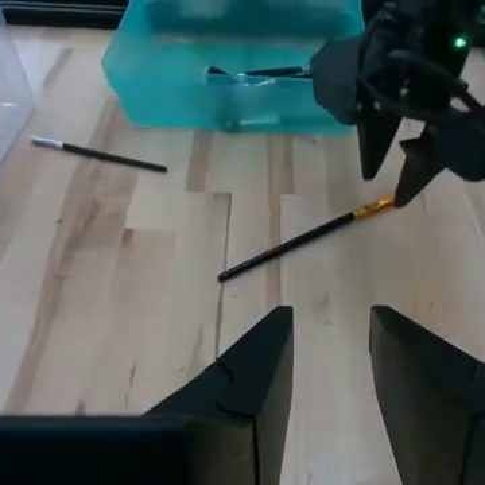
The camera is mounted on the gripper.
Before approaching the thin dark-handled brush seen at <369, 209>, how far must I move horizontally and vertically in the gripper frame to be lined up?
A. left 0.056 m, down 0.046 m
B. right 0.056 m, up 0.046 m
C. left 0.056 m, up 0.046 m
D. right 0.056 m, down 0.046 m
D. right 0.056 m, down 0.046 m
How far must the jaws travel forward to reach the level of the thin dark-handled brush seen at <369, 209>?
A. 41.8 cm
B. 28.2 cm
B. 28.2 cm
